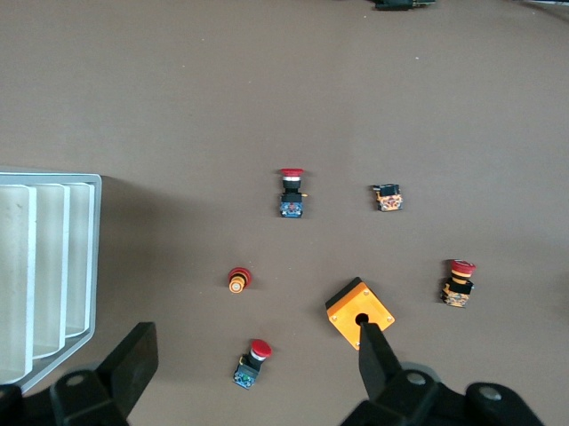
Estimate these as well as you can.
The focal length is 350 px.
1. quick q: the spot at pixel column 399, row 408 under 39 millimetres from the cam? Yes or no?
No.
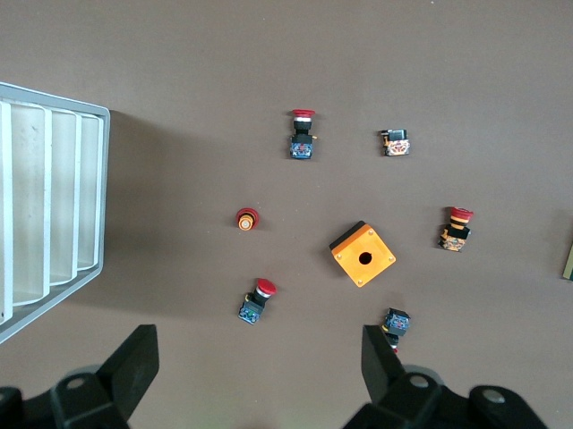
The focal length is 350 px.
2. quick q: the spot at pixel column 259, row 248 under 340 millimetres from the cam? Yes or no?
No.
